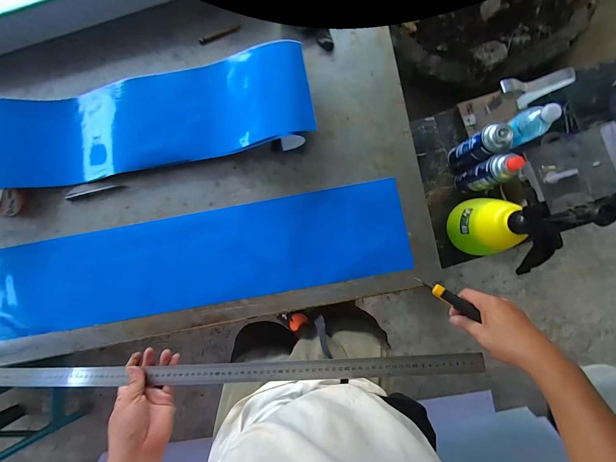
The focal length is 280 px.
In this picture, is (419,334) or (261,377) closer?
(261,377)

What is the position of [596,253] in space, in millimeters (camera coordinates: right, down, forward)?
(1334, 105, 1291)

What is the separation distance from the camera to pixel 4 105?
0.66 m

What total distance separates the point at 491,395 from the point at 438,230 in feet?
3.39

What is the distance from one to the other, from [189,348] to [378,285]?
43.80 inches

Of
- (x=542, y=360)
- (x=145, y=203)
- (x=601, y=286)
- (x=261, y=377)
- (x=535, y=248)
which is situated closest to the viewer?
(x=542, y=360)

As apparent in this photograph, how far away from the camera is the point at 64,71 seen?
2.084 ft

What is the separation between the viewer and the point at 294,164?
605 millimetres

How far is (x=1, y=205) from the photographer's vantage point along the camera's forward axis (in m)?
0.58

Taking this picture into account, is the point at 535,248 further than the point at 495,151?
No

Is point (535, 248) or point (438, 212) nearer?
point (535, 248)

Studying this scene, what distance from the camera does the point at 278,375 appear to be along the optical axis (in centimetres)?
42.5

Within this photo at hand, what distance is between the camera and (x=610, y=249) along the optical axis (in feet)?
4.25

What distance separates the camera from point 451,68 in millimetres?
1250

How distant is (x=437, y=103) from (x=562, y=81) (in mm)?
623

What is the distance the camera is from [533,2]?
122.3 centimetres

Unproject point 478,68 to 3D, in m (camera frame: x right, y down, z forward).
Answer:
(0.741, -0.704, 1.211)

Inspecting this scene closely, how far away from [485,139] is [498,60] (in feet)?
2.90

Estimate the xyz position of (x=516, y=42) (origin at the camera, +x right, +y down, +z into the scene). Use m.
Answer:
(0.909, -0.824, 1.217)

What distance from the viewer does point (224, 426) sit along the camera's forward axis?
452mm

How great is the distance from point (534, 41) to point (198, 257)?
1.66m

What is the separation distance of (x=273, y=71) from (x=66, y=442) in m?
1.90

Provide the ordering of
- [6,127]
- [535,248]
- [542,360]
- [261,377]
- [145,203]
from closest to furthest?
[542,360]
[261,377]
[535,248]
[145,203]
[6,127]
